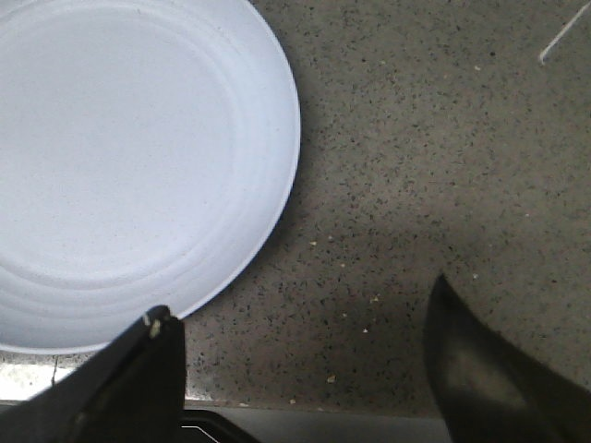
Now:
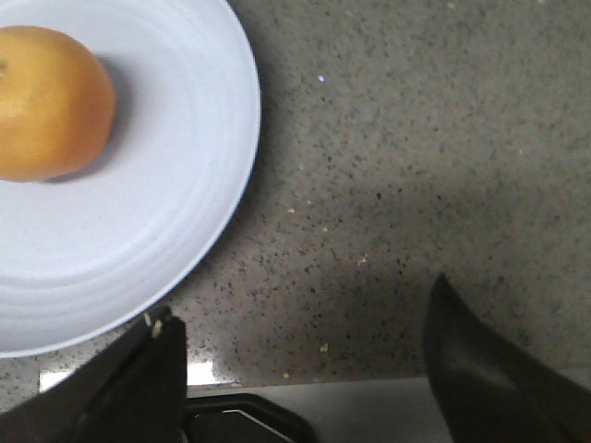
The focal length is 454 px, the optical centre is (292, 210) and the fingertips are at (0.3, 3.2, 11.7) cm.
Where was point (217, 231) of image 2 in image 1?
[250, 256]
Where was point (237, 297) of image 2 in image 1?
[254, 320]
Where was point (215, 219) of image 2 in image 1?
[245, 243]
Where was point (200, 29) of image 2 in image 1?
[247, 60]
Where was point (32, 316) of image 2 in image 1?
[56, 315]
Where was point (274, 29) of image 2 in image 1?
[313, 68]
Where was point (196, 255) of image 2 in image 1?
[227, 277]
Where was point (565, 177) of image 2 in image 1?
[565, 244]
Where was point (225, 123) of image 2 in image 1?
[262, 152]
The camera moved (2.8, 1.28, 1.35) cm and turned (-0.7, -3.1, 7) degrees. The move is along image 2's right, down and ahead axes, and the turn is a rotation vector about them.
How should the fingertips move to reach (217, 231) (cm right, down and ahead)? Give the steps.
In image 1: (250, 256)
Lens distortion: small
Without the rotation = (250, 256) rotated by (0.7, 3.1, -7) degrees = (280, 254)
Parallax in x = 280 - 217 = 63 px
Pixels from centre = 280 - 292 = -12 px
Depth = (focal length * move right - pixels from centre * move ahead) / parallax = (454 * 2.8 - (-12) * 1.35) / 63 = (1271.2 - (-16.2)) / 63 = 1287.4 / 63 = 20.4 cm
Right of the camera = (x - centre x) * depth / focal length = (217 - 292) * 20.4 / 454 = -3.4 cm
Down from the camera = (y - centre y) * depth / focal length = (231 - 210) * 20.4 / 454 = 0.9 cm
From the fingertips = (right, down, depth) - fingertips = (-3.4, 0.9, 20.4) - (0.3, 3.2, 11.7) = (-3.7, -2.3, 8.7) cm
Between the fingers? no
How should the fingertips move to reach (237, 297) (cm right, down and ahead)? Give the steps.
In image 1: (254, 320)
Lens distortion: small
Without the rotation = (254, 320) rotated by (0.7, 3.1, -7) degrees = (292, 316)
Parallax in x = 292 - 237 = 55 px
Pixels from centre = 292 - 292 = 0 px
Depth = (focal length * move right - pixels from centre * move ahead) / parallax = (454 * 2.8 - 0 * 1.35) / 55 = (1271.2 - 0) / 55 = 1271.2 / 55 = 23.1 cm
Right of the camera = (x - centre x) * depth / focal length = (237 - 292) * 23.1 / 454 = -2.8 cm
Down from the camera = (y - centre y) * depth / focal length = (297 - 210) * 23.1 / 454 = 4.4 cm
From the fingertips = (right, down, depth) - fingertips = (-2.8, 4.4, 23.1) - (0.3, 3.2, 11.7) = (-3.1, 1.2, 11.4) cm
Between the fingers? no
